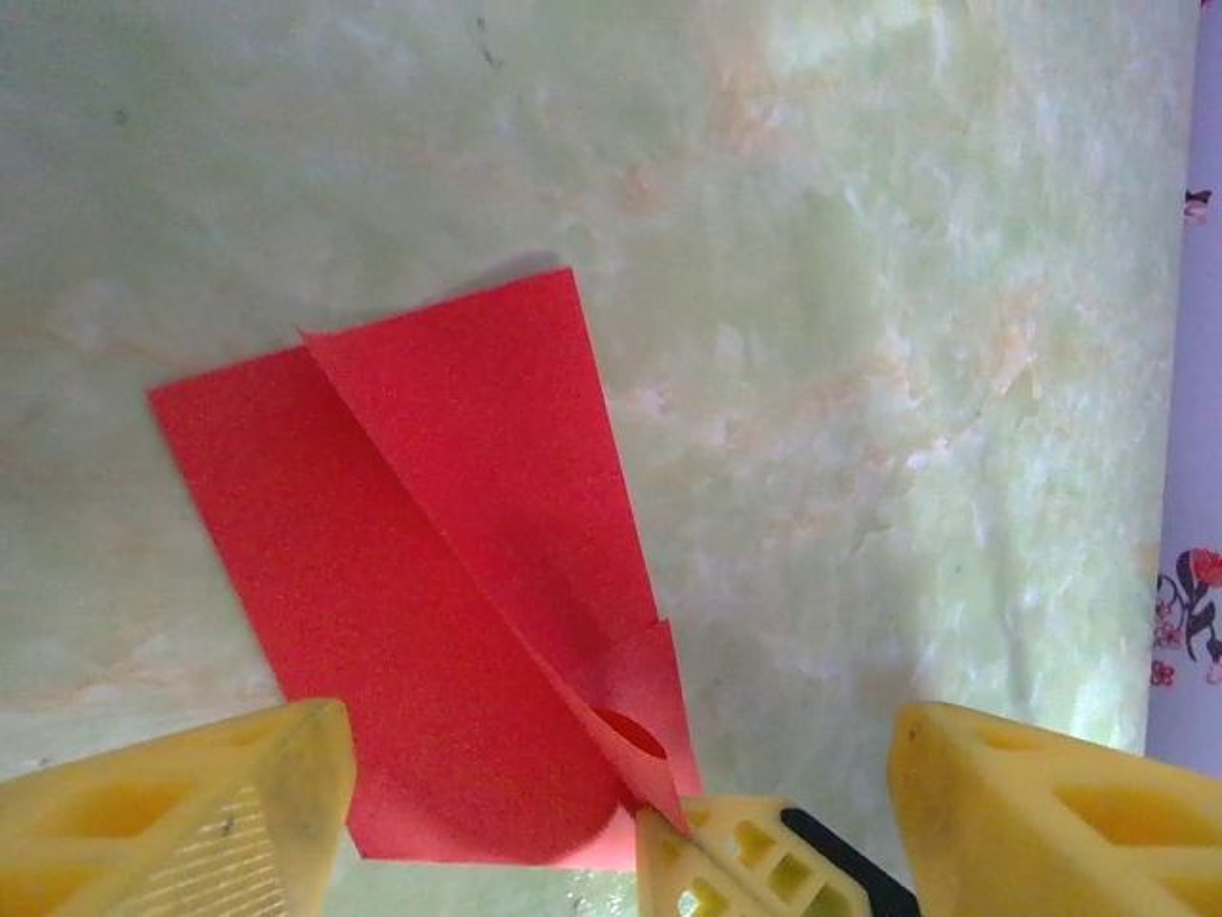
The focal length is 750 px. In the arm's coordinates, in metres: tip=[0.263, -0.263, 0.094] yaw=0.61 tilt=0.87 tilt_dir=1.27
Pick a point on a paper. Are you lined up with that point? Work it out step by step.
Paper: at (442, 575)
Spot straight below the gripper: (353, 592)
Offset right in the picture ~ 0.020 m
Offset up in the picture ~ 0.001 m
Picture right, in the arm's axes = (cos(yaw), sin(yaw)) = (cos(0.61), sin(0.61)) = (0.820, 0.573)
Picture up, in the arm's axes = (-sin(yaw), cos(yaw)) = (-0.573, 0.820)
Move = offset right * picture right + offset up * picture up = 0.020 * (0.820, 0.573) + 0.001 * (-0.573, 0.820) = (0.016, 0.012) m
New position = tip + move = (0.263, -0.263) + (0.016, 0.012) = (0.279, -0.251) m
Length of the move = sqrt(0.016**2 + 0.012**2) = 0.02000 m
Lined up (within 0.02 m)? 0.02000 >= 0.02, so no
